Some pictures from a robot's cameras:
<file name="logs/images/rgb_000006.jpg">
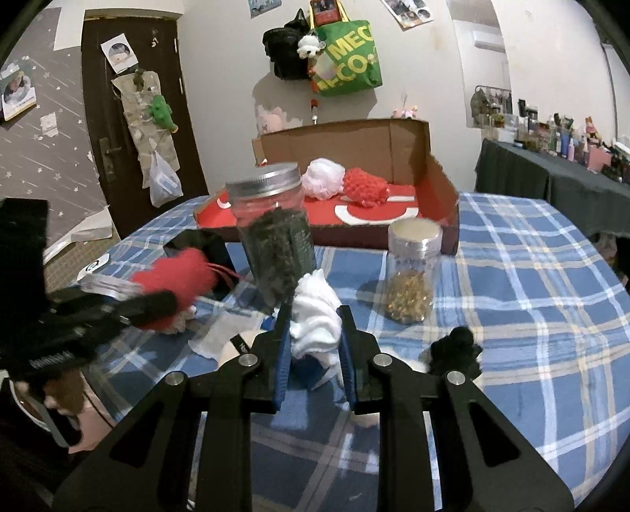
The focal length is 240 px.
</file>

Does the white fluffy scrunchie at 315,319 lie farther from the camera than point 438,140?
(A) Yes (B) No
B
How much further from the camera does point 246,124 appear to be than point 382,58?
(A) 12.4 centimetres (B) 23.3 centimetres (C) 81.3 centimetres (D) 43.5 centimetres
D
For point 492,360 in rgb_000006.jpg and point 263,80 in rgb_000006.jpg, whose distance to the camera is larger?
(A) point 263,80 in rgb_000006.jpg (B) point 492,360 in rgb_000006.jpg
A
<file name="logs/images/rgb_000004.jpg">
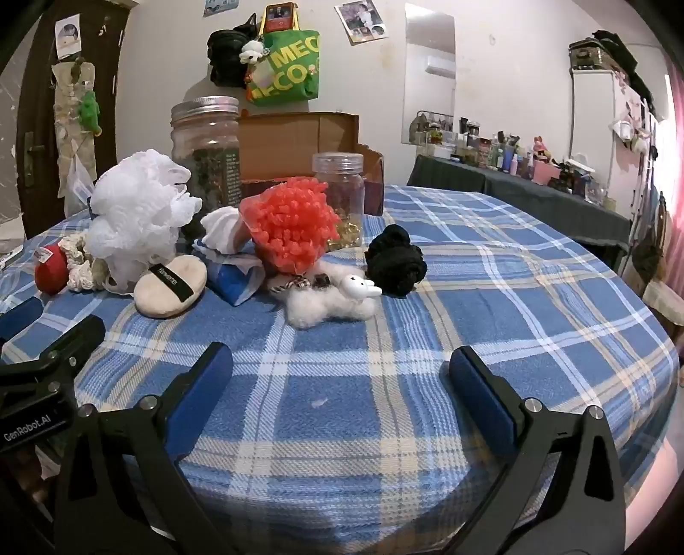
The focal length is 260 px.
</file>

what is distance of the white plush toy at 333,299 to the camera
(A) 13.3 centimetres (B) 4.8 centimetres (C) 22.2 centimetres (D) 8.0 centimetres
A
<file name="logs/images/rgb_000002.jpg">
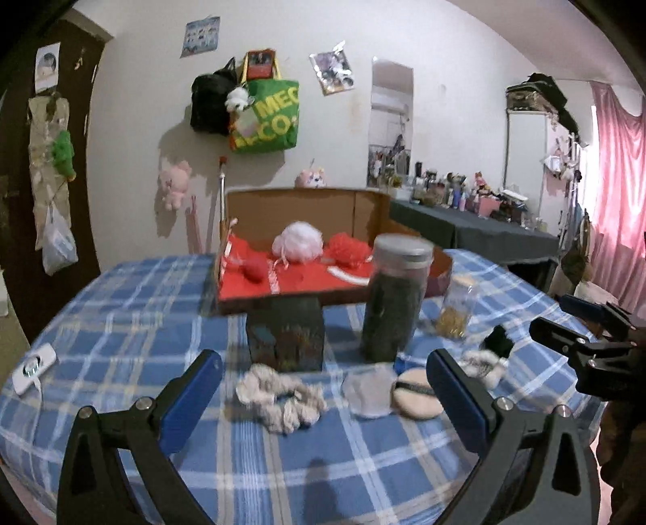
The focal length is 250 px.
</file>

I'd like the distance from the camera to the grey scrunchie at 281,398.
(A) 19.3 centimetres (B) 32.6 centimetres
A
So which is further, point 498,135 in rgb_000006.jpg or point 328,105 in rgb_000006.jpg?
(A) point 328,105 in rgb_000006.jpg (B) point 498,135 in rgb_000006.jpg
A
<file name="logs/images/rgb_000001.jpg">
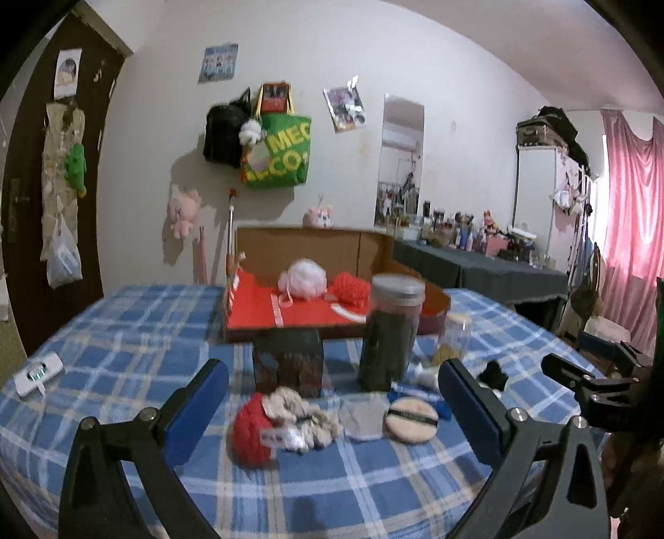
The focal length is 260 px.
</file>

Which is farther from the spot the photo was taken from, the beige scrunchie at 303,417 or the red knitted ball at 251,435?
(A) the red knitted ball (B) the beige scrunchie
B
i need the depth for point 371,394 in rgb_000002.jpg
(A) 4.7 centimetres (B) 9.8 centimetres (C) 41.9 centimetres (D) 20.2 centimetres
D
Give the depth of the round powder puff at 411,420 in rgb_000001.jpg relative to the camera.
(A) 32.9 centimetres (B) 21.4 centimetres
B
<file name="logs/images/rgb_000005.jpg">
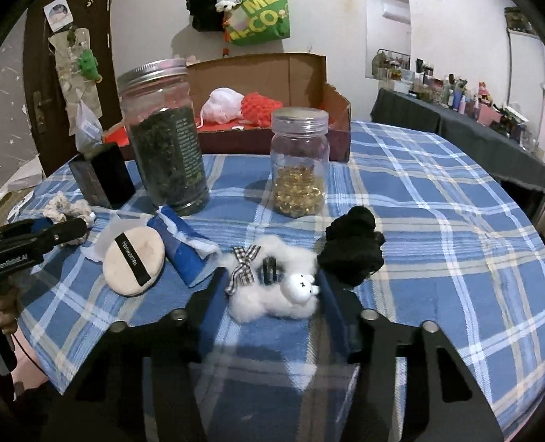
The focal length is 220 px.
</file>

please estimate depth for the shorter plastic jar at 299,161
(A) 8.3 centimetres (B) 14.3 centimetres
B
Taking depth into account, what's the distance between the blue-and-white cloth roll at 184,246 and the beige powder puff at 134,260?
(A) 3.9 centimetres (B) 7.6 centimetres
A
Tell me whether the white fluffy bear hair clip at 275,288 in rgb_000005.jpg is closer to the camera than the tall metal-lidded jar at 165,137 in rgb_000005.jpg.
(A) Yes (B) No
A
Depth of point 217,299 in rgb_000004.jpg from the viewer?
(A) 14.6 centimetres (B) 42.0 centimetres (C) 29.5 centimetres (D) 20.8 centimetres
A
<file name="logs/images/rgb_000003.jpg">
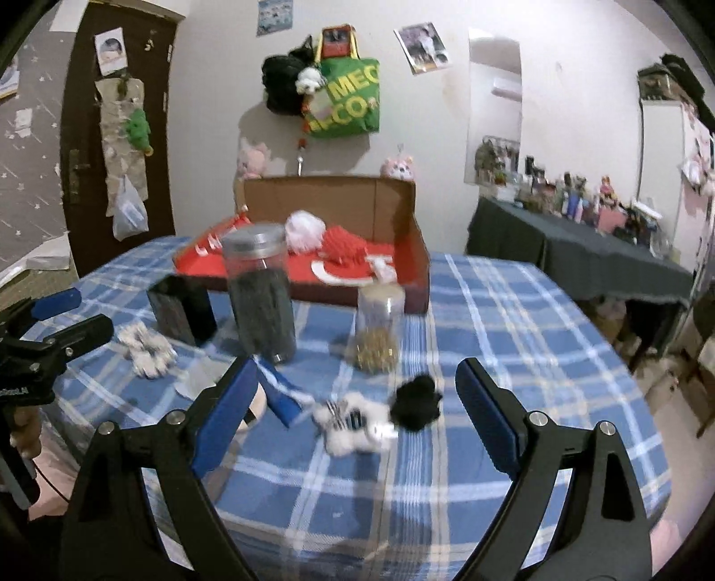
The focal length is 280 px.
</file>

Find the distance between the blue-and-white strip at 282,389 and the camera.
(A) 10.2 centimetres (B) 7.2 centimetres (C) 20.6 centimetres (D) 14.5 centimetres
C
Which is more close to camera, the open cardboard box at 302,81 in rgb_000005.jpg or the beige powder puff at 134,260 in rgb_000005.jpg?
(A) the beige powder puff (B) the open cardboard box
A
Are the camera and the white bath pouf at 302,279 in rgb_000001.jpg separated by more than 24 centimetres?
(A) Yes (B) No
A
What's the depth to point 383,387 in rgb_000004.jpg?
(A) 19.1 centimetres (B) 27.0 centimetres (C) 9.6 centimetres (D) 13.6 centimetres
C
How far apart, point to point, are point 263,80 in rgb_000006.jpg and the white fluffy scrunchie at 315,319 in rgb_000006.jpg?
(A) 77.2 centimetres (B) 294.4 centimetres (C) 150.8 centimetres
C
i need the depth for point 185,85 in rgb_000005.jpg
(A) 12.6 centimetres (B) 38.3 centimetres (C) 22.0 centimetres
A
